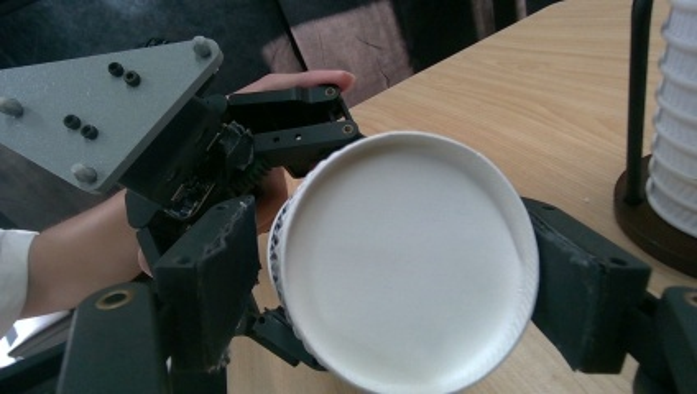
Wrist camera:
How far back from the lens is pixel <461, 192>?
approx. 8.2 cm
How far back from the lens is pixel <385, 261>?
approx. 8.0 cm
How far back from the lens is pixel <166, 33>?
approx. 99.6 cm
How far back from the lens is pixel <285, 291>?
approx. 7.6 cm
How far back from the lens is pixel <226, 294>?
approx. 7.5 cm
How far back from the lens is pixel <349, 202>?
approx. 8.2 cm
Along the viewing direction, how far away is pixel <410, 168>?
approx. 8.2 cm
